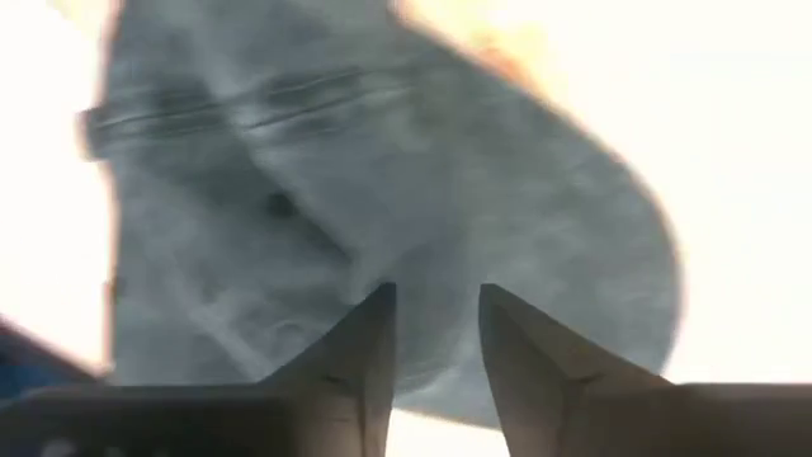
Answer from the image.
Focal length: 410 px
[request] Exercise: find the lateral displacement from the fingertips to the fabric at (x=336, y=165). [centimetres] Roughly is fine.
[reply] left: 4 cm
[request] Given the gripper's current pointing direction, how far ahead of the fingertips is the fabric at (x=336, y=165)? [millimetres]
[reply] approximately 56 mm
